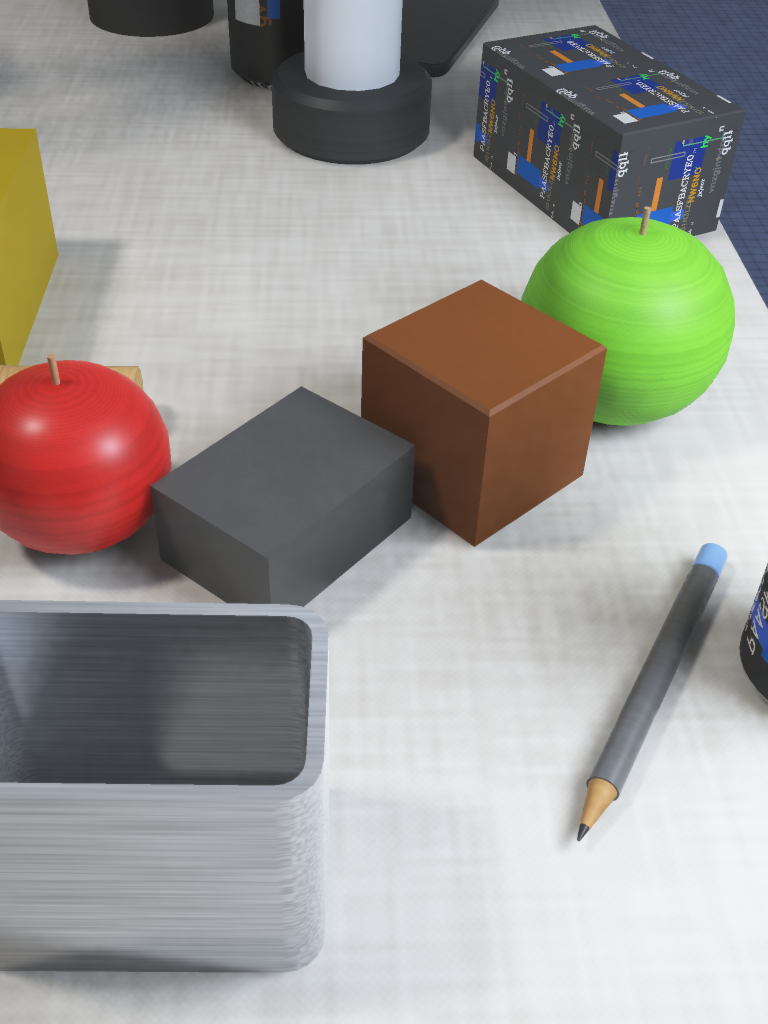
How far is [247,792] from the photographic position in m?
0.235

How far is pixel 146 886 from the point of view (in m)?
0.255

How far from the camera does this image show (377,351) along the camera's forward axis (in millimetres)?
388

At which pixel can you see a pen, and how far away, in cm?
(651, 686), 34.2 cm

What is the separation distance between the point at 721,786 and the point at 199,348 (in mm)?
280

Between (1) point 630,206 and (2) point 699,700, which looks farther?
(1) point 630,206

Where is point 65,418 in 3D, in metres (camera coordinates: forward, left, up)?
(0.352, 0.099, 0.029)

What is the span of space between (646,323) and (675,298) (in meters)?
0.014

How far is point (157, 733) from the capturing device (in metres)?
0.302

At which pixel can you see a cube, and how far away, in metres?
(484, 404), 0.362 metres

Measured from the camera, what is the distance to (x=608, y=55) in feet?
1.914

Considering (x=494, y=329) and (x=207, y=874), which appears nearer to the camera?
(x=207, y=874)

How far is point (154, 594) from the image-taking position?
0.378m

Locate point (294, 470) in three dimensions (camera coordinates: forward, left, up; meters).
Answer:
(0.376, 0.030, 0.014)

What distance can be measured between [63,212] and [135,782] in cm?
35.4

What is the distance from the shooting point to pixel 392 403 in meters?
0.395

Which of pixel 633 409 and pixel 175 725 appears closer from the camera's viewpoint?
pixel 175 725

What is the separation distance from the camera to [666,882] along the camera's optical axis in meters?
0.305

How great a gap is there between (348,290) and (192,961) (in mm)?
327
